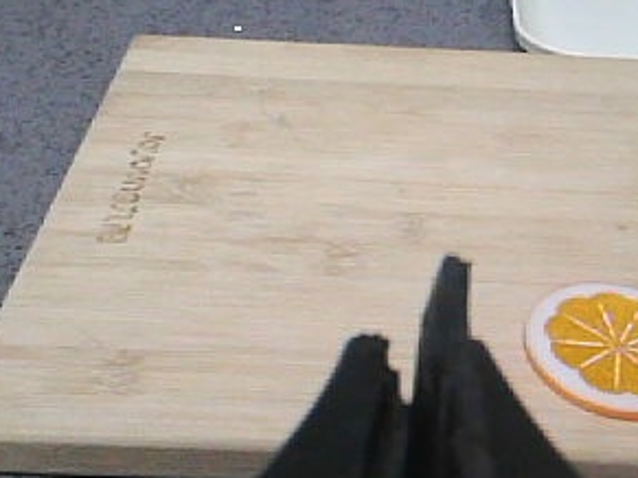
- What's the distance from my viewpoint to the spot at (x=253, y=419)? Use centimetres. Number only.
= 31.3
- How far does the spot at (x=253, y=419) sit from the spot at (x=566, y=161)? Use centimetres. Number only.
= 17.5
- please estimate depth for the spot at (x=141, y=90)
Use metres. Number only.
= 0.456
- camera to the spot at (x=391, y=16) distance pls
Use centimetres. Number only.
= 55.3
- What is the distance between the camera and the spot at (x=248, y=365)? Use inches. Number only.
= 13.0
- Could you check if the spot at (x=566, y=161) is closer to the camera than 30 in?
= yes
